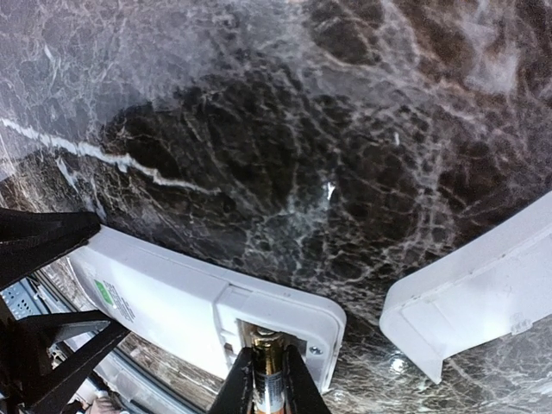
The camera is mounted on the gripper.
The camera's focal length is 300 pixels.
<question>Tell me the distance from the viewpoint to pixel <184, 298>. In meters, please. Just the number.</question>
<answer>0.084</answer>
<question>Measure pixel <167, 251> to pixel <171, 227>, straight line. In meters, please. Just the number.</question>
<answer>0.009</answer>
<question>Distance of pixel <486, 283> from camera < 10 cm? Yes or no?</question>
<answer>Yes.</answer>
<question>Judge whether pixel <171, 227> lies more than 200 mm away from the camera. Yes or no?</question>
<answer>No.</answer>
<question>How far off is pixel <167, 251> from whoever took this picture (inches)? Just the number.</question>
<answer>3.8</answer>
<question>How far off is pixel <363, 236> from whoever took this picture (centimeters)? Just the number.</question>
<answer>6.5</answer>
